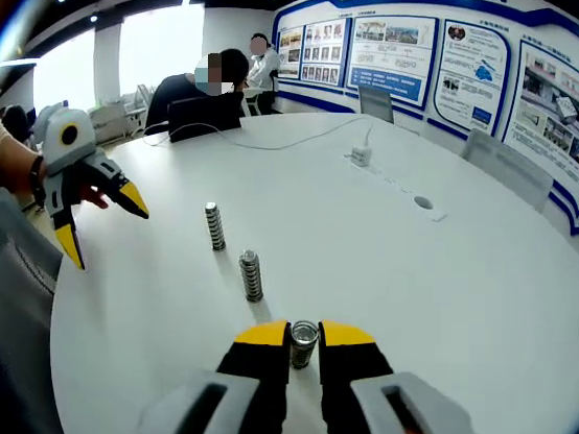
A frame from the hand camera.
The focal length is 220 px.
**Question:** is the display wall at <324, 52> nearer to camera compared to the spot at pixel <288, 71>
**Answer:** Yes.

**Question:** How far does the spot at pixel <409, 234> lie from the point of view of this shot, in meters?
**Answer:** 0.275 meters.

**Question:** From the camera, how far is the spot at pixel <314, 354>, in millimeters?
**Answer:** 150 millimeters.

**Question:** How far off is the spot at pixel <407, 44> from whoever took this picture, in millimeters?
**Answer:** 1473 millimeters.

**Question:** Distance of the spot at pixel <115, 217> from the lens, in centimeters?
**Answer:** 27.1 centimeters.

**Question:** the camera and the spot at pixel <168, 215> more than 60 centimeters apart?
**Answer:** No.

